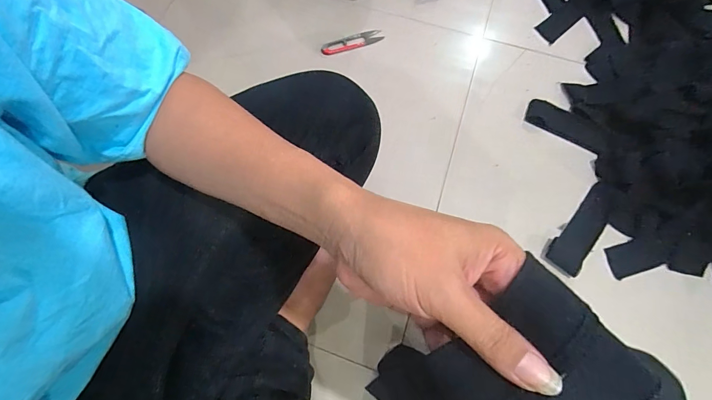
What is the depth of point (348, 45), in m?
0.699
